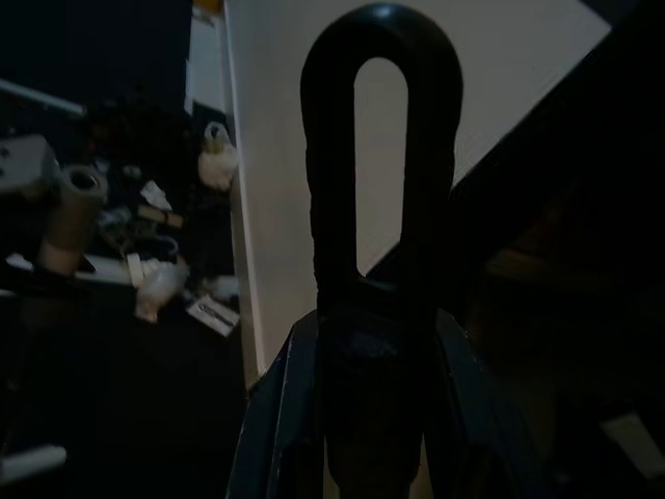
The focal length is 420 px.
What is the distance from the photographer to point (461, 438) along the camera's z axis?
0.063m

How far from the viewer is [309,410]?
0.223 feet

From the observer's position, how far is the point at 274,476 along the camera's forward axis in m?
0.060

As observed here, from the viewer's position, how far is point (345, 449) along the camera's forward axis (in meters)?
0.083

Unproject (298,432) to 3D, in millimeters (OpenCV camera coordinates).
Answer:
(-4, 29, 65)

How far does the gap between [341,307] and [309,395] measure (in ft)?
0.063

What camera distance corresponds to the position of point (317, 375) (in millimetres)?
73

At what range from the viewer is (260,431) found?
2.55 inches

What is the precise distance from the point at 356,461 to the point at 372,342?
2.7 centimetres

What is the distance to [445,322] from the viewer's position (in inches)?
3.28

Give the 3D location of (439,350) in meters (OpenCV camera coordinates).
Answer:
(0.021, 0.019, 0.077)

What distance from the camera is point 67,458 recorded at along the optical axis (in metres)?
0.799

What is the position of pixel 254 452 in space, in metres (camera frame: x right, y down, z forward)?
(-0.011, 0.031, 0.062)

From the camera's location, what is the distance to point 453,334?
0.265 ft
